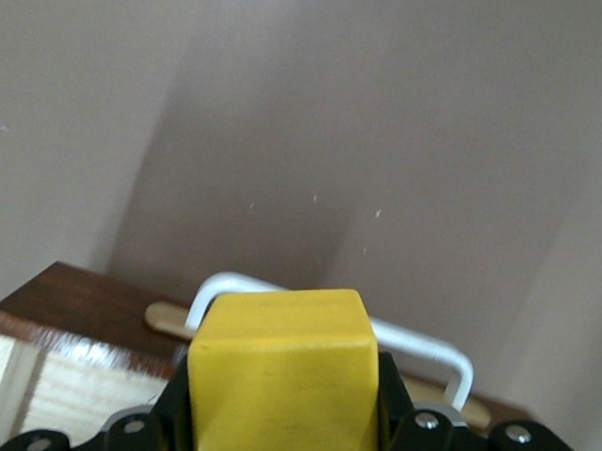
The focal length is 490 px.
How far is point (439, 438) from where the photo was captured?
0.358 feet

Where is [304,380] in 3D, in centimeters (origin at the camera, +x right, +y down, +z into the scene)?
(0.1, 4.0, 13.0)

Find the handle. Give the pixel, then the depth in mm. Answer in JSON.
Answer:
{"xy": [413, 345], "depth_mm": 275}

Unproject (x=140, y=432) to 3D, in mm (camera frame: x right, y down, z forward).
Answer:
(-37, 47, 116)

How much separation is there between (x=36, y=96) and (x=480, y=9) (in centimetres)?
34.2

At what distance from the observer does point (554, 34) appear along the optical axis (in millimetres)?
380

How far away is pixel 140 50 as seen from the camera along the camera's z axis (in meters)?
0.35

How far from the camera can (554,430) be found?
48.3cm

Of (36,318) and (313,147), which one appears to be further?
(313,147)

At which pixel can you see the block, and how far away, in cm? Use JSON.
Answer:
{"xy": [281, 387], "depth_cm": 13.0}

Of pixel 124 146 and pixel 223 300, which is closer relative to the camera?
pixel 223 300

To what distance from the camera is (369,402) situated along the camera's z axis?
0.13 m

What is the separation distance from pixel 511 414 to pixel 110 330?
0.25 metres

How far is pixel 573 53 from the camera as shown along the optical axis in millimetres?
386

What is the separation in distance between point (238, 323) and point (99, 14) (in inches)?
11.74

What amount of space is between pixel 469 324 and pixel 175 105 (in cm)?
31.4

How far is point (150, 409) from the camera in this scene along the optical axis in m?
0.13

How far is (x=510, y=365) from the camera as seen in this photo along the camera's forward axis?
45.8 centimetres

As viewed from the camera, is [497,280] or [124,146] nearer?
[124,146]
